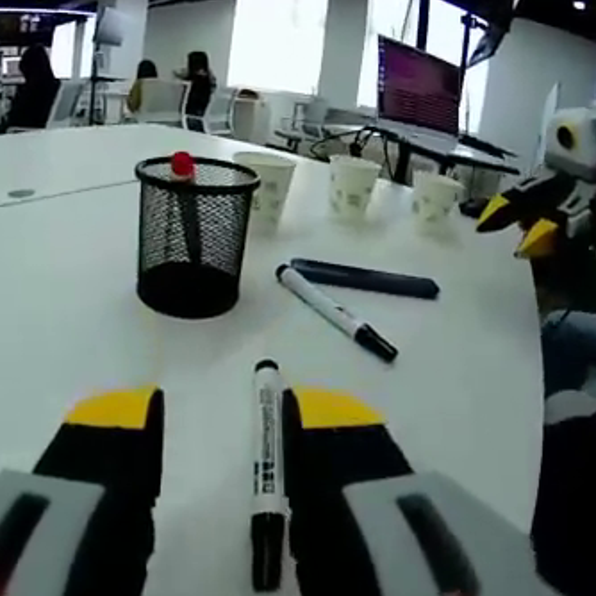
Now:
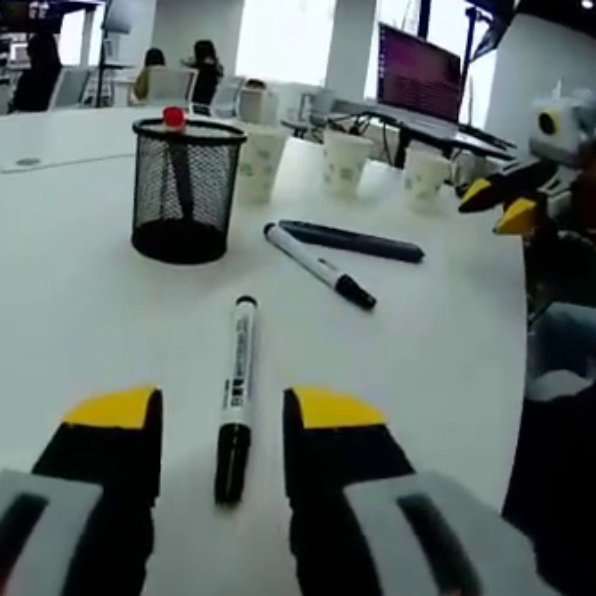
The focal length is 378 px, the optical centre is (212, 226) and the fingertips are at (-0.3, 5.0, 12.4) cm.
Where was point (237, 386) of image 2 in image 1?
[267, 469]
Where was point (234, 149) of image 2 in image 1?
[246, 196]
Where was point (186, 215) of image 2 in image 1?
[193, 260]
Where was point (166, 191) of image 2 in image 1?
[175, 243]
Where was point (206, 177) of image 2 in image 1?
[215, 226]
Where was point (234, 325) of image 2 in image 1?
[257, 396]
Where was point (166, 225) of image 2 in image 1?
[173, 270]
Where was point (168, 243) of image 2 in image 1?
[176, 293]
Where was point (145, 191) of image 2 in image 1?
[151, 237]
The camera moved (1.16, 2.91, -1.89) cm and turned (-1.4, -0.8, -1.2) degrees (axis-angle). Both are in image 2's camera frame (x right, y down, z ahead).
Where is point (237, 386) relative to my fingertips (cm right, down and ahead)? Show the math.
Match in image 1: (267, 469)
Lens distortion: too large to triangulate
Estimated depth ≈ 16.3 cm
Right of the camera ≈ 1.2 cm
Down from the camera ≈ 7.4 cm
Offset = (right, down, depth) - fingertips = (1.2, 7.4, 16.3) - (-0.3, 5.0, 12.4) = (1.5, 2.4, 3.9) cm
Is that point where the fingertips would close? no
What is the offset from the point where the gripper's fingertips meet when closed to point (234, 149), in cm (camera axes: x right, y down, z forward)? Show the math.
Match in image 1: (246, 196)
Lens distortion: small
With the camera's turn undone = (246, 196) rotated by (1.4, 0.8, 1.2) degrees = (252, 187)
Disparity in y = 187 - 149 = 38 px
Pixels from centre = 187 - 226 = -39 px
Depth = (focal length × move down - pixels from centre × move ahead) / disparity = (378 × 2.91 - (-39) × (-1.89)) / 38 = (1099.98 - 73.71) / 38 = 1026.27 / 38 = 27.0 cm
Right of the camera = (x - centre x) × depth / focal length = (234 - 212) × 27.0 / 378 = 1.6 cm
Down from the camera = (y - centre y) × depth / focal length = (149 - 226) × 27.0 / 378 = -5.5 cm
Offset = (right, down, depth) - fingertips = (1.6, -5.5, 27.0) - (-0.3, 5.0, 12.4) = (1.9, -10.5, 14.6) cm
Is that point where the fingertips would close? no
